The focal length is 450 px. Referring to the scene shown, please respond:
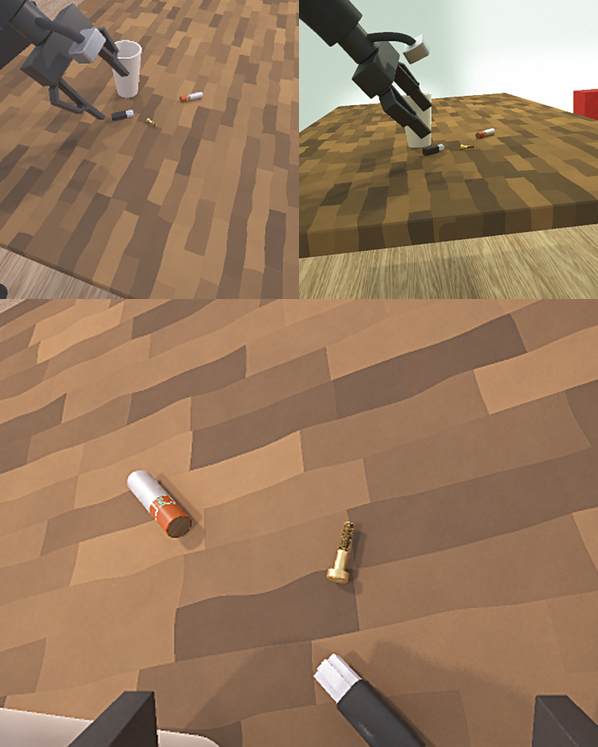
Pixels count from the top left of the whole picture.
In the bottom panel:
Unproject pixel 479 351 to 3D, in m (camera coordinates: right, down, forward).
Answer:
(0.087, -0.083, 0.210)

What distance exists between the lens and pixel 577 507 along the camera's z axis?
164 millimetres

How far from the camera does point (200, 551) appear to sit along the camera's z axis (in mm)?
237

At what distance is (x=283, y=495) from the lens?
228 millimetres

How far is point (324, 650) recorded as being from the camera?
0.609 ft

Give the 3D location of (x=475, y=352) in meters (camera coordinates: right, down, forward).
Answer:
(0.086, -0.083, 0.211)

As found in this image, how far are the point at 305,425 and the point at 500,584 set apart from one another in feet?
0.424

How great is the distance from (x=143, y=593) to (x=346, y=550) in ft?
0.382

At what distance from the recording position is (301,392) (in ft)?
0.822

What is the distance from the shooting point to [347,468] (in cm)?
21.7

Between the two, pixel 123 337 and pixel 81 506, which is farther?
pixel 123 337

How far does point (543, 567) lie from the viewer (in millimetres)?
161

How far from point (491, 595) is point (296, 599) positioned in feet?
0.272

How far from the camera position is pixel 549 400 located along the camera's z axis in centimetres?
18.5

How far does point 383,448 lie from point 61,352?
0.313 m

